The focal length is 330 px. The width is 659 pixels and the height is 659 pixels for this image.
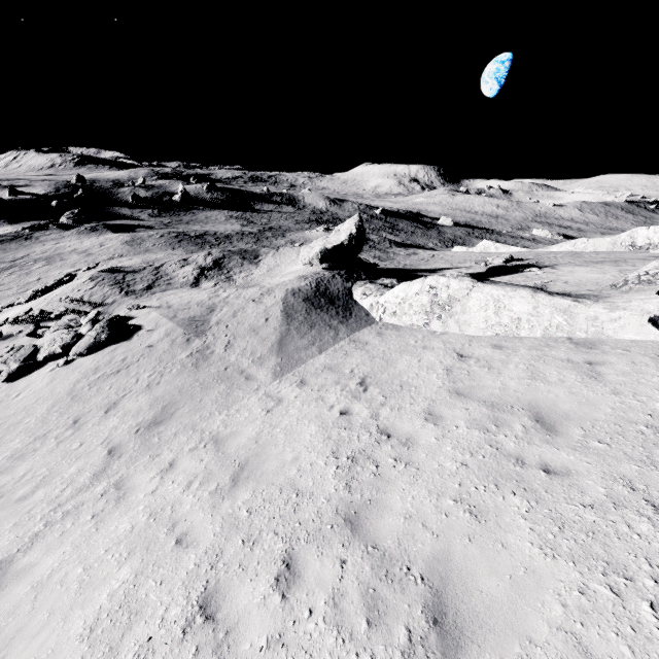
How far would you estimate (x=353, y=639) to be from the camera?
3619mm

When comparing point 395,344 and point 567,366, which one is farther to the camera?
point 395,344

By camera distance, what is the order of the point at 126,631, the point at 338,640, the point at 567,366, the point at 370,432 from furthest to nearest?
the point at 567,366 → the point at 370,432 → the point at 126,631 → the point at 338,640

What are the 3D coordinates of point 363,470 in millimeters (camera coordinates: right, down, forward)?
(638, 2601, 6098)

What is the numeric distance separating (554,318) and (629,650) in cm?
863

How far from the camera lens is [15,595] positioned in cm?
518

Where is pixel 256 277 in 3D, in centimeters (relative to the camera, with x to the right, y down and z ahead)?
(-504, -361, 2288)

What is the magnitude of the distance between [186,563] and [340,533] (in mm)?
2387

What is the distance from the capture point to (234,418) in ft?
29.6

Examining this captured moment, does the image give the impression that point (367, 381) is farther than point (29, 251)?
No

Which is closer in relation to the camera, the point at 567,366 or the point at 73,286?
the point at 567,366

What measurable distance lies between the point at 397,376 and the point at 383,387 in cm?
70

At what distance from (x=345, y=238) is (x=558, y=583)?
57.6 feet

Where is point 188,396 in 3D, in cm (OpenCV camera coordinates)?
(-435, 209, 1020)

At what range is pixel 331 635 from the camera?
3705mm

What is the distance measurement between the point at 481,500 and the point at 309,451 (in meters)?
3.39

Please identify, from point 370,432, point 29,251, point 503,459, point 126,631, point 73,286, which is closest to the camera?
point 126,631

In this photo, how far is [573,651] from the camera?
10.3 feet

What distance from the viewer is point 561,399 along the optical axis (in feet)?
22.2

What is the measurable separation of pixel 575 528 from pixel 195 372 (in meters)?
10.6

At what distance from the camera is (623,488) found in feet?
14.9

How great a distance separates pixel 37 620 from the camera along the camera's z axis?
4.70 meters

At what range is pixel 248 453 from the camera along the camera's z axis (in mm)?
7348
